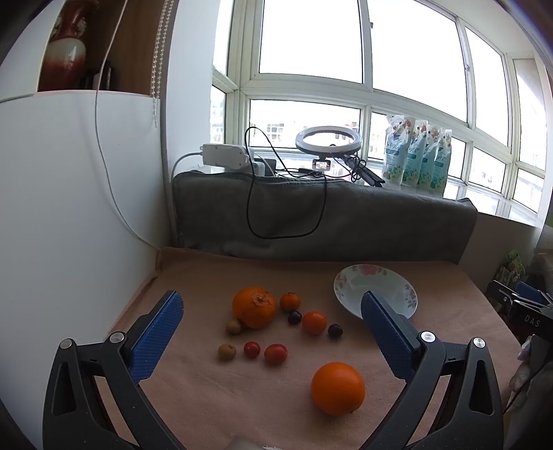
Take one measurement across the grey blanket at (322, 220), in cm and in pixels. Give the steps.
Real span ≈ 18.1 cm
Opposite edges: (320, 261), (326, 179)
Span in pixels = √((326 - 320)² + (261 - 179)²) = 82 px
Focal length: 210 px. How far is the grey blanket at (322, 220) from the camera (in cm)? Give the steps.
Depth = focal length × real span / span in pixels = 210 × 18.1 / 82 = 46.4 cm
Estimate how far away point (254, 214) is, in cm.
44.1
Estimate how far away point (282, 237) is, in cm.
41.6
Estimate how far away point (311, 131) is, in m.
0.778
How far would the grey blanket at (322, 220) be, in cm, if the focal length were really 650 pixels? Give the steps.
Depth = focal length × real span / span in pixels = 650 × 18.1 / 82 = 143.5 cm
